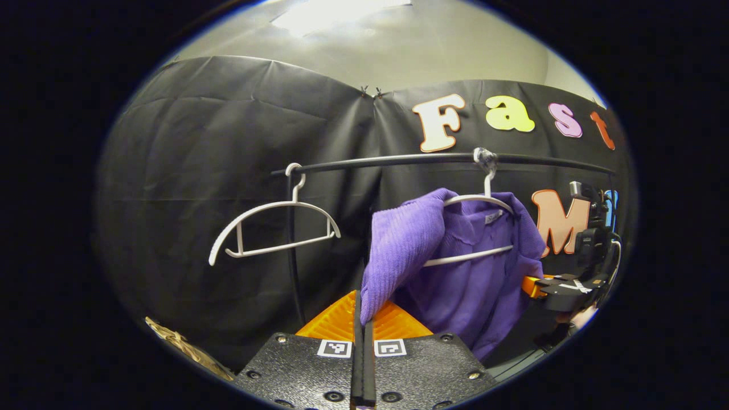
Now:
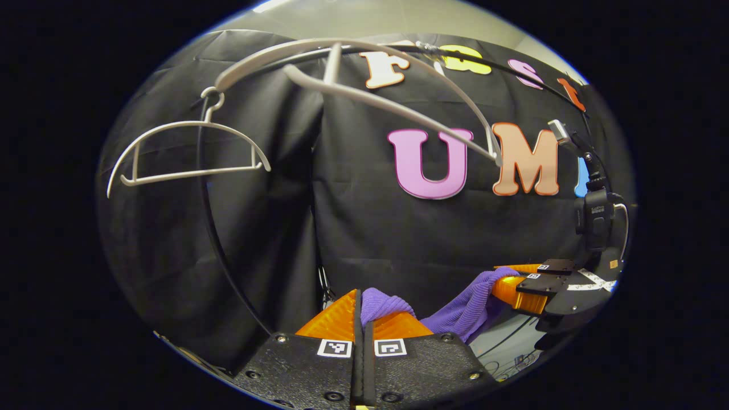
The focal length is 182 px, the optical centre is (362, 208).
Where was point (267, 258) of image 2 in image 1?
[321, 302]
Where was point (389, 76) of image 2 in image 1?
[442, 140]
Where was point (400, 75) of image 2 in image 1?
[451, 139]
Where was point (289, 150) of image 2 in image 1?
[351, 211]
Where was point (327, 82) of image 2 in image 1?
moved
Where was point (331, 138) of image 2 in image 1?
[389, 199]
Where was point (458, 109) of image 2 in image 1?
[502, 176]
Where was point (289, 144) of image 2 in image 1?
[352, 205]
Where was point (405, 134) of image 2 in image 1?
hidden
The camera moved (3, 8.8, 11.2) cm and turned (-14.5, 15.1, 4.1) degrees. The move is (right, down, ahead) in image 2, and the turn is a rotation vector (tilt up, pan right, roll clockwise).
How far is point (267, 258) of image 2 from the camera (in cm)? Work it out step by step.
Same point in image 1: (321, 302)
Lens distortion: too large to triangulate
Estimated depth ≈ 62.8 cm
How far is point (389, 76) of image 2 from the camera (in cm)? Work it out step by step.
Same point in image 1: (442, 140)
Lens distortion: too large to triangulate
Estimated depth ≈ 62.4 cm
